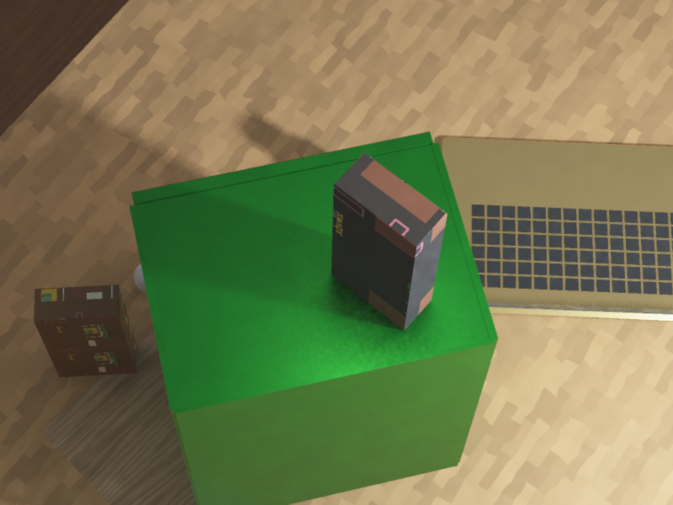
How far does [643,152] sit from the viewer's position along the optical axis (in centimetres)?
188.3

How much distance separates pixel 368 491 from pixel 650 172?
1.786 ft

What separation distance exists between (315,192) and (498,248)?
1.505 feet

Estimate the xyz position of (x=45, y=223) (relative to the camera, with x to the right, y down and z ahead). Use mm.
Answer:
(-361, -36, 1844)

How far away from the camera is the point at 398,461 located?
5.398 ft

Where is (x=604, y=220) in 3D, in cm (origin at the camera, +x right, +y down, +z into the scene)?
(33.2, -4.0, 184.2)

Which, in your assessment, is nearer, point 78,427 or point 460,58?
point 78,427

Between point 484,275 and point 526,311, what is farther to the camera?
point 484,275

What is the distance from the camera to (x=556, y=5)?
1989 millimetres

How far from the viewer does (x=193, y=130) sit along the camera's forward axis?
6.239 feet

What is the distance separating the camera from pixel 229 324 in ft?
4.481

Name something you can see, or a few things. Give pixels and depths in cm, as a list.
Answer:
- box (86, 330): 163.0 cm

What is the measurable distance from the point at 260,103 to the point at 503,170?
0.325 metres

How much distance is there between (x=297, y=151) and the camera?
1.891 meters

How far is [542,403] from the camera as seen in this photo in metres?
1.755

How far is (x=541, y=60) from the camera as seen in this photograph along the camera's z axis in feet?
6.406

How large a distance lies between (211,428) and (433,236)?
313 millimetres

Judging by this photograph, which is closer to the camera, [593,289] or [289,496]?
[289,496]
